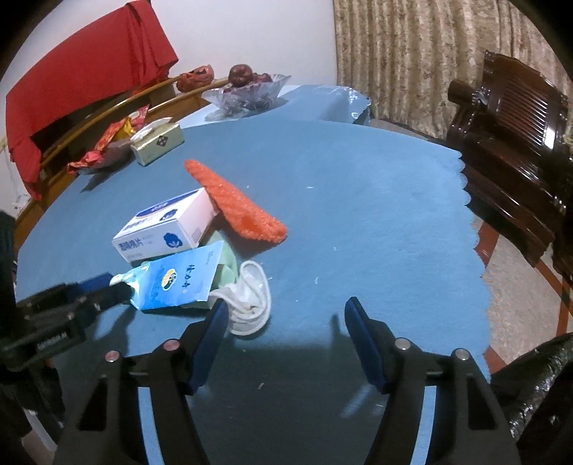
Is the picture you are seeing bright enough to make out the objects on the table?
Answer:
Yes, the scene is well lit and the objects on the table are clear.
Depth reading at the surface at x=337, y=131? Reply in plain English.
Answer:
About 0.328 m.
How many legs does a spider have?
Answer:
A spider has eight legs.
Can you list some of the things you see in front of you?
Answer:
A table, an orange carrot-shaped object, a white and blue box, a glass bowl, a red cloth and a dark wooden chair
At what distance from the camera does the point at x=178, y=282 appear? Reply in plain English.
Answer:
It's about 0.142 m away.
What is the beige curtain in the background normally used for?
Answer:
It is normally used to cover a window and block light or give privacy.
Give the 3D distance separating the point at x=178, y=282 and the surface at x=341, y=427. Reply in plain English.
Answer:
Roughly 0.146 m in a straight line.
